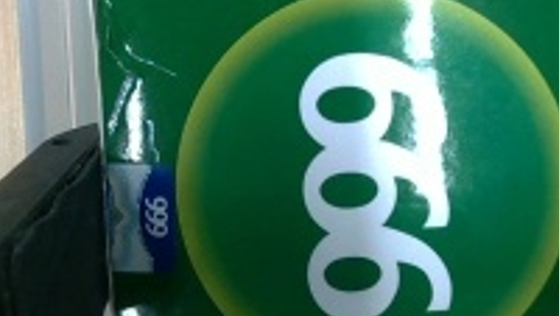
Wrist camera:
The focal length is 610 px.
measured distance the surface at (431,146) to the green carton located at (373,185)	0.9 cm
sensor-to-green carton located at (373,185) distance	8.0 cm
camera-to-surface at (431,146) distance	7.9 cm
